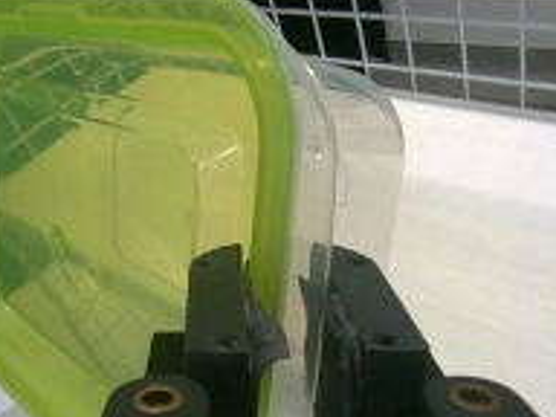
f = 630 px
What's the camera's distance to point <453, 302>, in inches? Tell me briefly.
Along the camera's viewing axis, point <453, 302> is 8.4 inches out.

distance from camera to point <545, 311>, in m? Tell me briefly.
Point <545, 311> has a depth from the camera of 0.199 metres.

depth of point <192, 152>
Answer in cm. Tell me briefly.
The camera sees point <192, 152> at a depth of 15.2 centimetres.

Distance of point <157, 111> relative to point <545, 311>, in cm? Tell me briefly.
As the crow flies, point <545, 311> to point <157, 111> is 13.2 centimetres.

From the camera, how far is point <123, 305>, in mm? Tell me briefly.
Seen from the camera, point <123, 305> lies at a depth of 179 millimetres.

